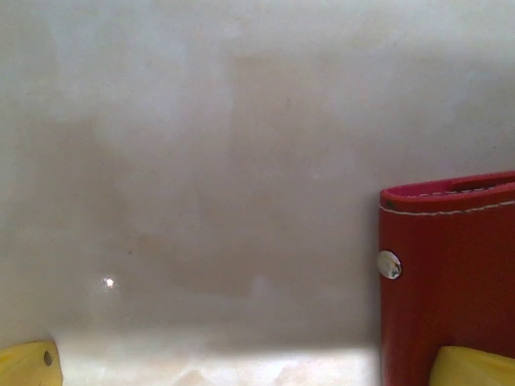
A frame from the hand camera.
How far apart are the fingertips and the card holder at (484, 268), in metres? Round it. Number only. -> 0.06
